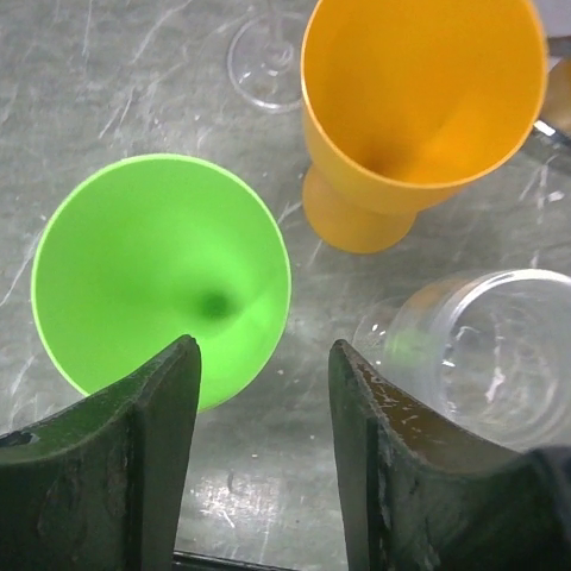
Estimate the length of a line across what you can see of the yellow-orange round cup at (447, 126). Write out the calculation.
Physical span ≈ 7.3 cm
Opposite edges: (303, 126), (531, 126)
Span in the image = 531 - 303 = 228 px
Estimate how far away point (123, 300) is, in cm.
20.9
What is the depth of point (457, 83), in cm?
20.9
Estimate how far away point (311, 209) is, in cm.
32.1
